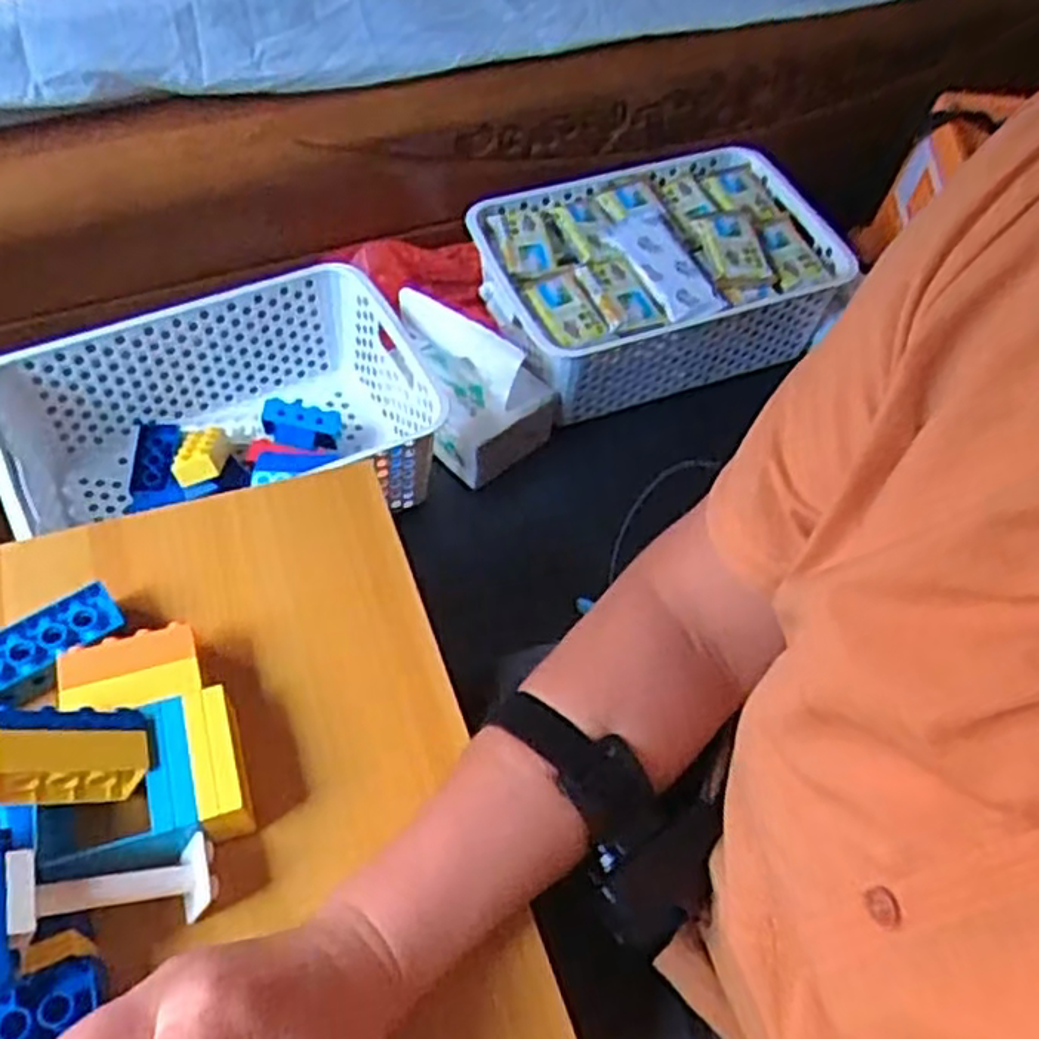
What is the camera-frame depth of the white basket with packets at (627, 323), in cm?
84.8
